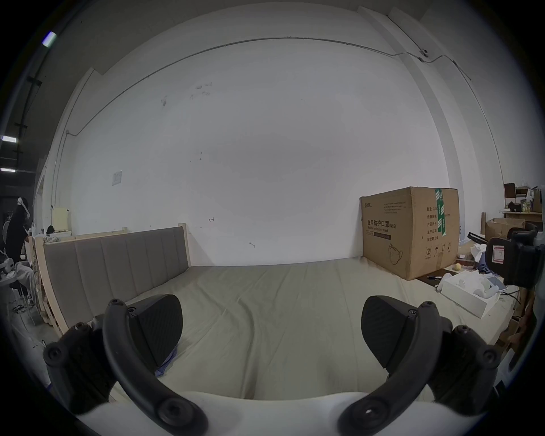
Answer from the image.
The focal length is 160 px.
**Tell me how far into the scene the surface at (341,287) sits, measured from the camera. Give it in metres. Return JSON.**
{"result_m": 0.72}

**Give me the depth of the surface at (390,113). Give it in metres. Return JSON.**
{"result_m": 1.17}

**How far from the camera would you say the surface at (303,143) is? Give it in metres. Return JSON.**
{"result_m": 1.24}

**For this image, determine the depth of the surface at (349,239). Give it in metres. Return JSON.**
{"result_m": 1.24}

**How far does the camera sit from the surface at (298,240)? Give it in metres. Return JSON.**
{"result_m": 1.27}

